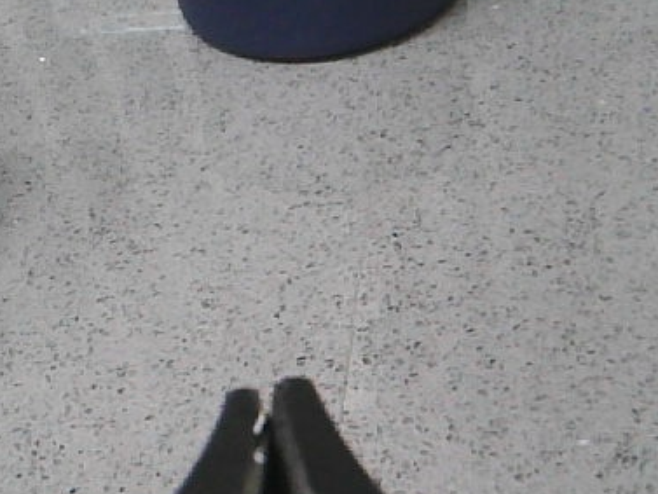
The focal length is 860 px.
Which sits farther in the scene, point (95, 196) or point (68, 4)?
point (68, 4)

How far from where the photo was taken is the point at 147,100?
41.8 centimetres

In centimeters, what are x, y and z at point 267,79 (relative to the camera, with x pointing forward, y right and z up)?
(42.0, -3.0, 8.3)

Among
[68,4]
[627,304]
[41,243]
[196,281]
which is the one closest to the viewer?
[627,304]

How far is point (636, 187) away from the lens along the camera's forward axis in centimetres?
33.8

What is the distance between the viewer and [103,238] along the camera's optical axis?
1.148 ft

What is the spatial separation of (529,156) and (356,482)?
0.945 ft

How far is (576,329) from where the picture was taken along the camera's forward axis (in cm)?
29.4

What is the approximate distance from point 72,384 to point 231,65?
199 millimetres

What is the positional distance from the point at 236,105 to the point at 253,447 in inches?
12.90

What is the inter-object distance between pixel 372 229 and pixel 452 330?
0.058m

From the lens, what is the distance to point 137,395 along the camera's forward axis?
29.2 centimetres

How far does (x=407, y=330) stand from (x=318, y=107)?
0.458 ft

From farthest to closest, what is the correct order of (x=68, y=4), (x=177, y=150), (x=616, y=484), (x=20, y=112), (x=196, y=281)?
(x=68, y=4), (x=20, y=112), (x=177, y=150), (x=196, y=281), (x=616, y=484)

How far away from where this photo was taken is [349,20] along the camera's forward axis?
0.409 metres

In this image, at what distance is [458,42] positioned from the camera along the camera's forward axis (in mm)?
424

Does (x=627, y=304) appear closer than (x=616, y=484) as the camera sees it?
No

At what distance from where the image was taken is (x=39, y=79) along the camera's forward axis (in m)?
0.445

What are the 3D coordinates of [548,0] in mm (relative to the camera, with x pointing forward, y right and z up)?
(440, 110, 124)

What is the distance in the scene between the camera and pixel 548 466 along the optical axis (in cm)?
26.0

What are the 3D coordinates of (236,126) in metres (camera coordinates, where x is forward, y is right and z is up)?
(0.395, -0.043, 0.056)

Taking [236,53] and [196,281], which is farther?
[236,53]

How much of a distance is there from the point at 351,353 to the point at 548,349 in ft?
0.210
